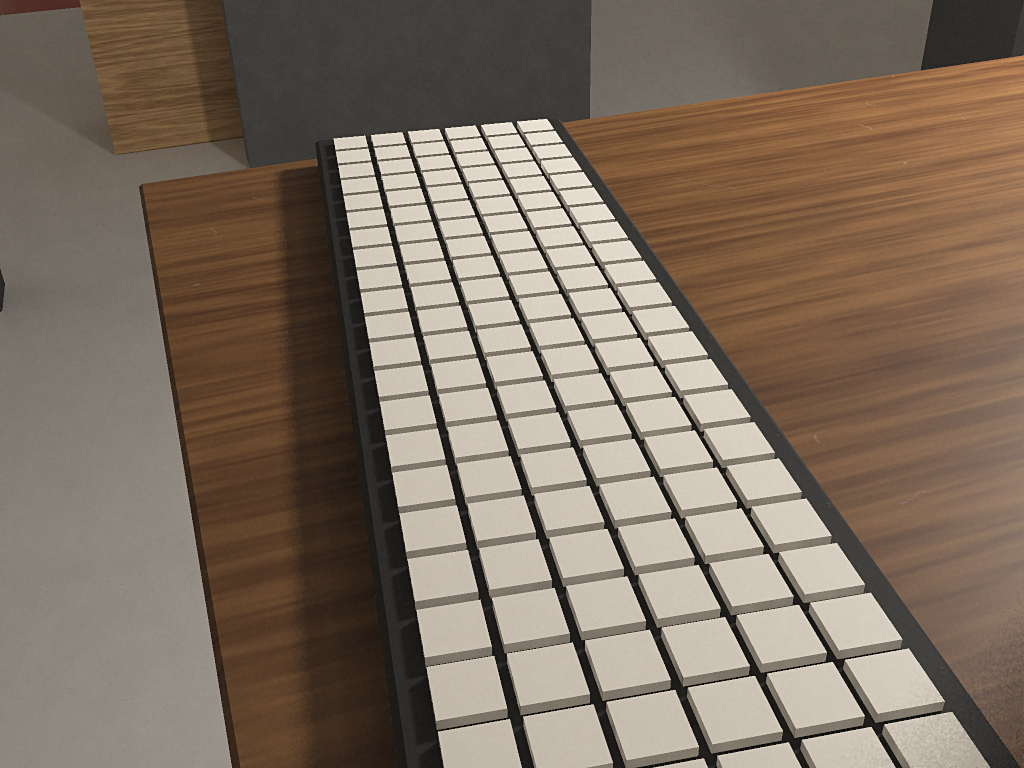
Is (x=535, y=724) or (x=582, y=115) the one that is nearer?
(x=535, y=724)

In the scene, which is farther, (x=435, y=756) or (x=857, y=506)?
(x=857, y=506)

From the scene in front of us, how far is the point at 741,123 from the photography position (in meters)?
0.604

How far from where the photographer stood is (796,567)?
0.911 ft

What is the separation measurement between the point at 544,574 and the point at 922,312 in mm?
221

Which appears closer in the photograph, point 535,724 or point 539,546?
point 535,724

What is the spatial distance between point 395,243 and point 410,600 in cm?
21.1

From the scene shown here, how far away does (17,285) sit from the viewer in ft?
7.105

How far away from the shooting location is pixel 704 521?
0.963 ft

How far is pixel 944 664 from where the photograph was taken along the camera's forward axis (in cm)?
25.3

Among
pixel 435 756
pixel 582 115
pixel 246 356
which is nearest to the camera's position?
pixel 435 756

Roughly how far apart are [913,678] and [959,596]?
5.5 cm

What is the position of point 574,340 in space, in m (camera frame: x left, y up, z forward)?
(-0.022, 0.015, 0.376)

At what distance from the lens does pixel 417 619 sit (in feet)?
0.884

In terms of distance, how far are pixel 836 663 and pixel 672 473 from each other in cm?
7.8

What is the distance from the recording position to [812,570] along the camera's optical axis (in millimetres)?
276

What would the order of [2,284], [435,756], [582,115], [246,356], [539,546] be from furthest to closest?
[582,115] > [2,284] > [246,356] > [539,546] > [435,756]

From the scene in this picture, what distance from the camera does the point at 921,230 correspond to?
48.2 cm

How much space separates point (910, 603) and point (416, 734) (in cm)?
13.8

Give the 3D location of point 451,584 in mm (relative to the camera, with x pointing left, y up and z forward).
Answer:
(15, -51, 275)

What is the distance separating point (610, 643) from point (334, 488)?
0.380 ft

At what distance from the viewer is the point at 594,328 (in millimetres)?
383

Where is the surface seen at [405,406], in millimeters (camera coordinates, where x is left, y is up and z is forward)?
(34, -7, 344)
